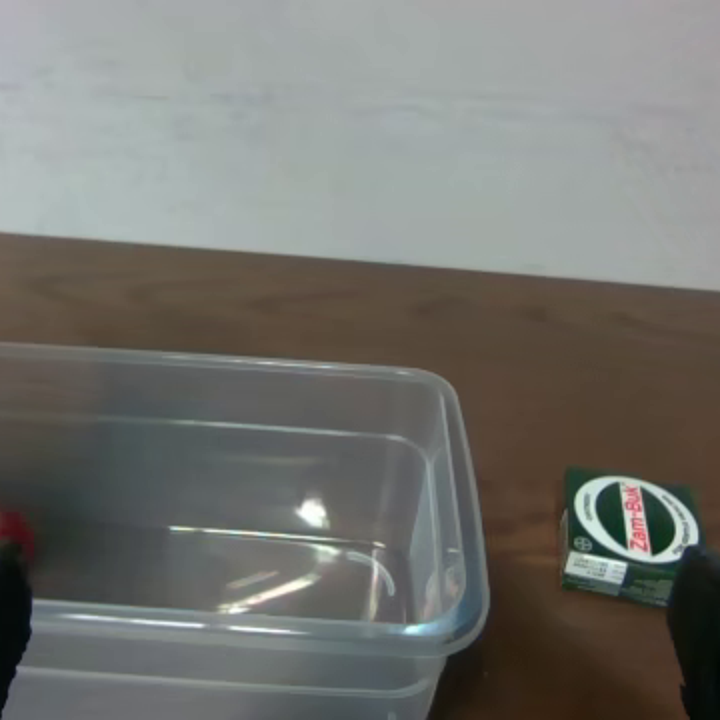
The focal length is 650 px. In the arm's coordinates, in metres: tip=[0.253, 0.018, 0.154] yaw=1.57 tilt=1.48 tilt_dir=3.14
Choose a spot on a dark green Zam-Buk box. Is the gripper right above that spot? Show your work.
Dark green Zam-Buk box: pixel (629, 539)
Where the gripper would land: below the image
Gap right in the image ≈ 0.125 m
Gap up in the image ≈ 0.149 m
Image right, in the arm's axes = (cos(yaw), sin(yaw)) = (cos(1.57), sin(1.57)) = (0.001, 1.000)
Image up, in the arm's axes = (-sin(yaw), cos(yaw)) = (-1.000, 0.001)
Move = gap right × image right + gap up × image up = 0.125 × (0.001, 1.000) + 0.149 × (-1.000, 0.001) = (-0.149, 0.125) m
New position = tip + move = (0.253, 0.018) + (-0.149, 0.125) = (0.104, 0.143) m
Distance to move = √((-0.149)² + 0.125²) = 0.194 m
Lined up (within 0.02 m)? 0.194 ≥ 0.02, so no
